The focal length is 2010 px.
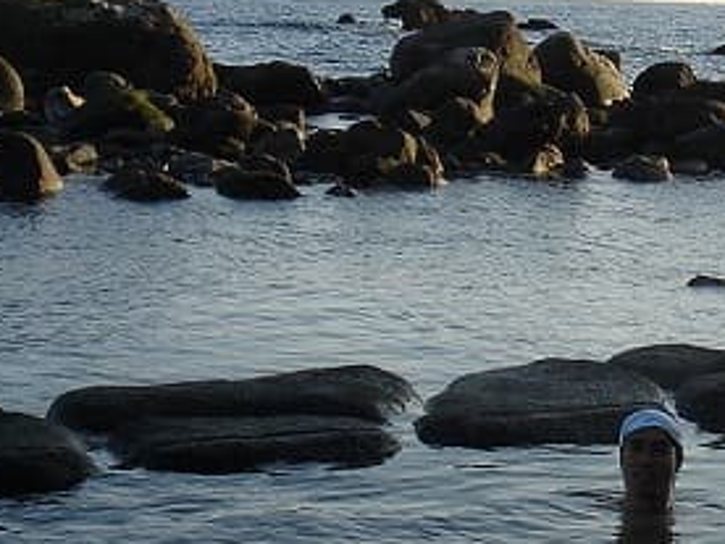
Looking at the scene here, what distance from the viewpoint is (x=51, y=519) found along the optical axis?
1254cm

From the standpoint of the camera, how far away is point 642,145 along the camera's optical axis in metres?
43.1

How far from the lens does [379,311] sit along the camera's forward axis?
70.8 feet

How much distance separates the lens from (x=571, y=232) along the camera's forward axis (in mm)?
29973

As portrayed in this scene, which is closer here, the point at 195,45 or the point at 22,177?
the point at 22,177

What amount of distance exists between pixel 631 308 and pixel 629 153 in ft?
67.2

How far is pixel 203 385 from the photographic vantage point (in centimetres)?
1560

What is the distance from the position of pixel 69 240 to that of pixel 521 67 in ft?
74.2

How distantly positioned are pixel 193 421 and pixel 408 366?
3.90 metres

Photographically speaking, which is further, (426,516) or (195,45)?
(195,45)

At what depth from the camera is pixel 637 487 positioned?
486 inches

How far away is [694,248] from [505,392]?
1324 centimetres

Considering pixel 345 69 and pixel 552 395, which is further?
pixel 345 69

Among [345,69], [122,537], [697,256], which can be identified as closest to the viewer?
[122,537]

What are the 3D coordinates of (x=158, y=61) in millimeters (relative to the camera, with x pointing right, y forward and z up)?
(-4802, 49482, 5008)

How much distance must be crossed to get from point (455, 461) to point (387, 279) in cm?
1011

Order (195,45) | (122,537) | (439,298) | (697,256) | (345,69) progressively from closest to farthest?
(122,537) → (439,298) → (697,256) → (195,45) → (345,69)

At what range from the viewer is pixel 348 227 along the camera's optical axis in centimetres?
2968

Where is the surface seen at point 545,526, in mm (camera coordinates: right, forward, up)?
(1113, 12287, -1565)

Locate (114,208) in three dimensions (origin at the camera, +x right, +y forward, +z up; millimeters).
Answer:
(-3758, 31656, 952)

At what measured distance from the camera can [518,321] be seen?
69.5 ft

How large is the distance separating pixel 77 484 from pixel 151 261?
476 inches

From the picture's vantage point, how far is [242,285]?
23470mm
